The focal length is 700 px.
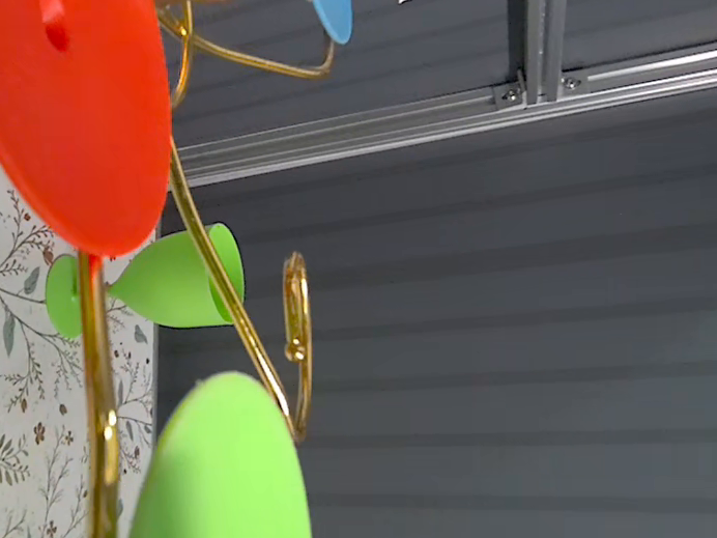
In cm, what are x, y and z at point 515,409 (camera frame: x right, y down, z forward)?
(14.6, 13.2, 78.0)

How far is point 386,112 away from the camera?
0.863 metres

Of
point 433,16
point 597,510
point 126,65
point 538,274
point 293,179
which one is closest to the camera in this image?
point 126,65

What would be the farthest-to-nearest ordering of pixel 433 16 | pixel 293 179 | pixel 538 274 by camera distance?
pixel 293 179, pixel 538 274, pixel 433 16

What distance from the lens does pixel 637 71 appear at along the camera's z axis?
816 millimetres

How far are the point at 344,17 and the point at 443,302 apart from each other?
0.590 m

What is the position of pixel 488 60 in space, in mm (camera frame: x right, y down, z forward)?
(128, -208, 791)

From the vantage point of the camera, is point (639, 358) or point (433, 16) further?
point (639, 358)

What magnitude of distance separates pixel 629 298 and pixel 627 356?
54 millimetres

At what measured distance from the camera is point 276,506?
11.8cm

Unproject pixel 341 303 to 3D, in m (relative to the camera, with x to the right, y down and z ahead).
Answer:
(-0.027, 0.037, 0.841)

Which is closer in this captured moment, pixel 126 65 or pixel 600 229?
pixel 126 65

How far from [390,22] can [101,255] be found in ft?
2.118

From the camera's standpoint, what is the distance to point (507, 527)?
75.6cm

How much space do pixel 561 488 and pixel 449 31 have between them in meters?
0.430

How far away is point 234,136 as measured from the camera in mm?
888

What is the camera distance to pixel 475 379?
0.794 meters

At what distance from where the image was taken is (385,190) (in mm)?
865

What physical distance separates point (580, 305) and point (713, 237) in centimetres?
13.2

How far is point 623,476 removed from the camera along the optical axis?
2.465 feet

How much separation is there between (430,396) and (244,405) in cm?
70.2

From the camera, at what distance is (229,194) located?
2.973 feet

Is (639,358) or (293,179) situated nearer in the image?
(639,358)
